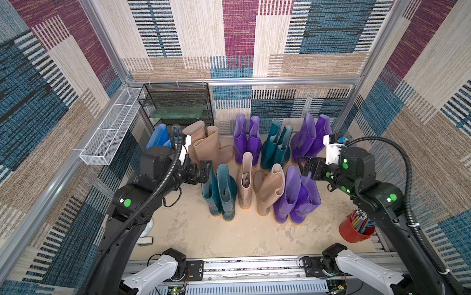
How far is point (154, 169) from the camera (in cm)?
40.0
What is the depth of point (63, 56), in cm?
61.4
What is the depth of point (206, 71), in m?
0.932
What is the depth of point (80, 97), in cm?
68.1
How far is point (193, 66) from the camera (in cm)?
91.1
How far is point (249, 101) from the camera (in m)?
1.083
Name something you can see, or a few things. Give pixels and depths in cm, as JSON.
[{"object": "teal boot at back", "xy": [269, 145], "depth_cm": 85.0}, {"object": "white wire mesh basket", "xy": [104, 143], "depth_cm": 73.5}]
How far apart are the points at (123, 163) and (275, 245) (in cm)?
82.4
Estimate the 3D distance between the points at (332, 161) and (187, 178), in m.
0.430
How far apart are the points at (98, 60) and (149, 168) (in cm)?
68.6
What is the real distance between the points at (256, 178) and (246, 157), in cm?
22.8
